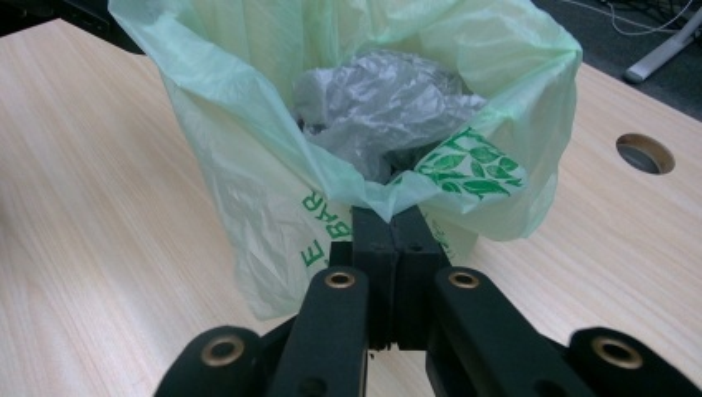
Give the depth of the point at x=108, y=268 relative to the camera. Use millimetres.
248 mm
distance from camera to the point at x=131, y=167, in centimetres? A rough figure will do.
30 cm
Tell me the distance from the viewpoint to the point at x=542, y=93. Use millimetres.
149 mm
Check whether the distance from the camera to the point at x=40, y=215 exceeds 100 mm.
Yes
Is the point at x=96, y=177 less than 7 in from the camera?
No
